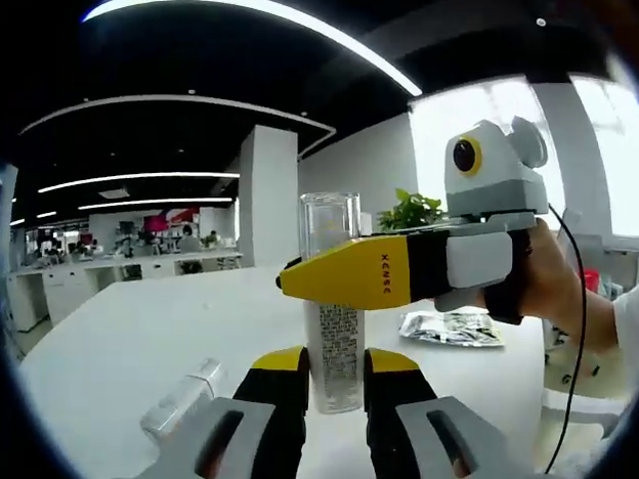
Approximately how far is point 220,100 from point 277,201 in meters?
1.61

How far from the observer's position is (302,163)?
4190mm

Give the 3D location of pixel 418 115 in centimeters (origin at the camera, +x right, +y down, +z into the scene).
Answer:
(121.0, -158.4, 219.5)

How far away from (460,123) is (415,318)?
8.220ft

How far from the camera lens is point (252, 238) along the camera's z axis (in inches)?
109.35

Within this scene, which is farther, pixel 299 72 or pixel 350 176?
pixel 350 176

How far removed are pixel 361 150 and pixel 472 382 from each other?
3.20 metres

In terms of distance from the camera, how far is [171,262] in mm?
1885

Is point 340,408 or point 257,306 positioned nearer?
point 340,408

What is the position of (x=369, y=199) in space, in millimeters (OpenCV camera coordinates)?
(679, -560, 2901)

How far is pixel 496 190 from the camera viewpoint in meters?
0.09

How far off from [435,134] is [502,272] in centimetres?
268.4

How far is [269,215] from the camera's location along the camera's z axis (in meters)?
2.92

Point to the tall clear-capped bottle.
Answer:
(334, 309)

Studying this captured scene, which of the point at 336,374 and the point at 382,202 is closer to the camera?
the point at 336,374

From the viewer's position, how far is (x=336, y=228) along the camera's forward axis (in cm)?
9.3

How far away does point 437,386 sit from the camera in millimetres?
155

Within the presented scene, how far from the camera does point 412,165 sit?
232.9 centimetres

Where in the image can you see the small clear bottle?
(186, 396)
